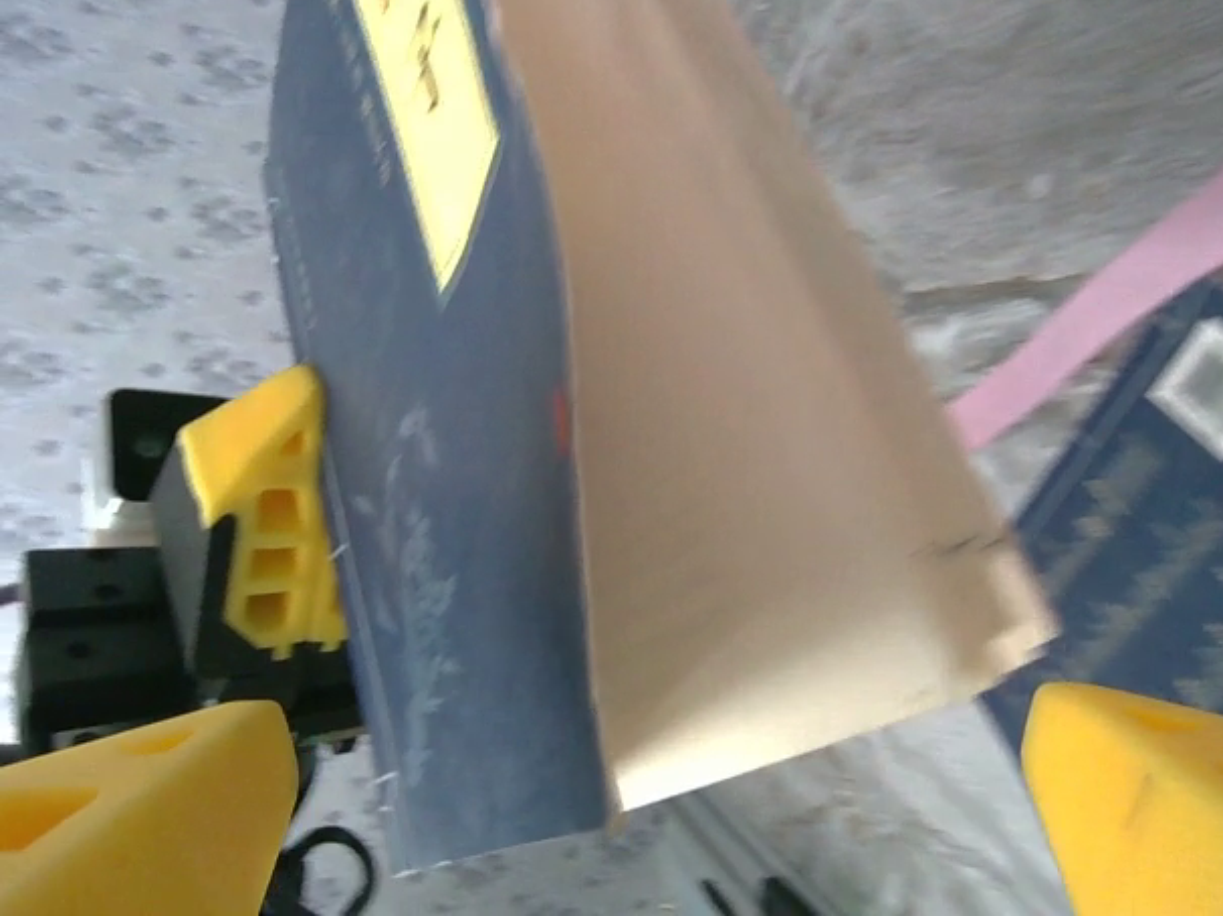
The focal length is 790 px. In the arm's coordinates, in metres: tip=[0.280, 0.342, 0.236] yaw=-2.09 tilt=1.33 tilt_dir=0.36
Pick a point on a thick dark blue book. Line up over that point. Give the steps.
Thick dark blue book: pixel (1155, 531)
Spot straight below the gripper: (865, 717)
Gap right in the picture ≈ -0.100 m (as if seen from straight overhead; perspective puts the point's pixel right of the landing spot)
Gap up in the picture ≈ 0.036 m
Picture right, in the arm's axes = (cos(yaw), sin(yaw)) = (cos(-2.09), sin(-2.09)) = (-0.496, -0.868)
Picture up, in the arm's axes = (-sin(yaw), cos(yaw)) = (0.868, -0.496)
Move = gap right × picture right + gap up × picture up = -0.100 × (-0.496, -0.868) + 0.036 × (0.868, -0.496) = (0.081, 0.069) m
Goal = tip + move = (0.280, 0.342) + (0.081, 0.069) = (0.361, 0.411) m
Distance to move = √(0.081² + 0.069²) = 0.106 m
Lined up before the move (within 0.02 m)? 0.106 ≥ 0.02, so no
